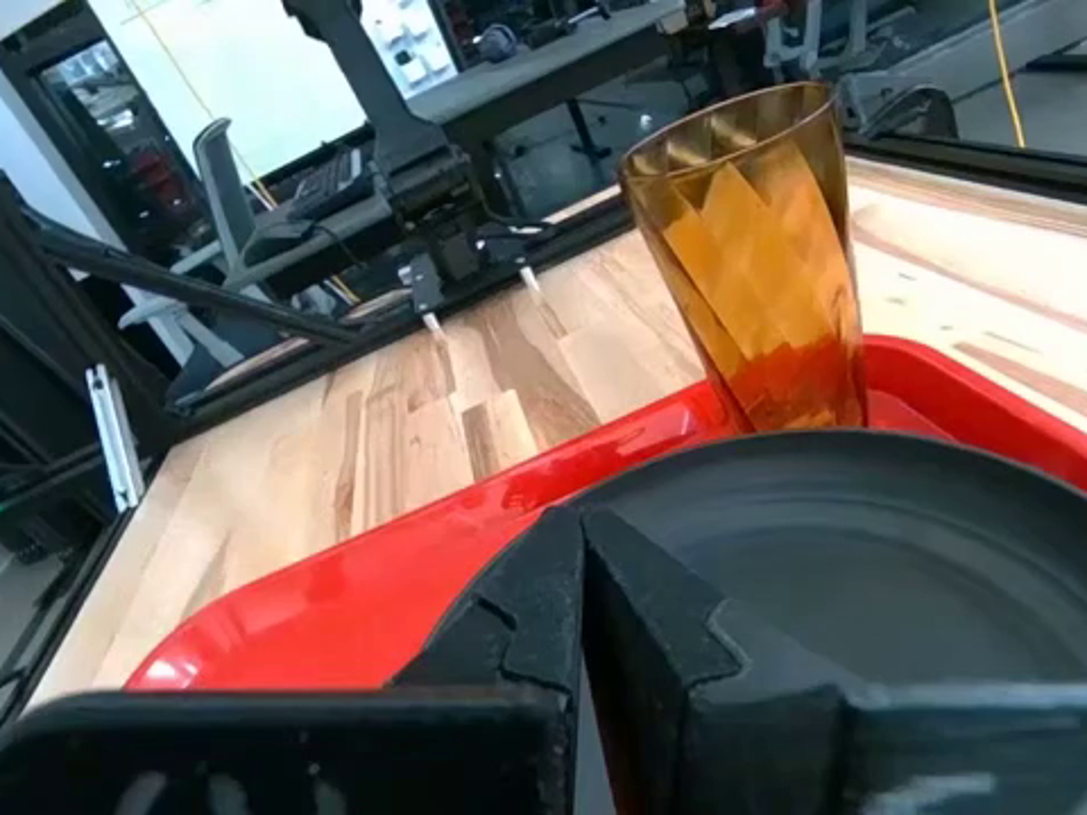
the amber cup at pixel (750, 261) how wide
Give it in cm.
7.6
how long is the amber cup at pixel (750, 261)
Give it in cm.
14.9
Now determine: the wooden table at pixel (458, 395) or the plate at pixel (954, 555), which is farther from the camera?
wooden table
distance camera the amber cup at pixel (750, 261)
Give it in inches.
11.7
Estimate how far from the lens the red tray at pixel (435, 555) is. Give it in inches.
16.2
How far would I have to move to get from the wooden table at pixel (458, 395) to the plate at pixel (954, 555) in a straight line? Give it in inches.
15.1
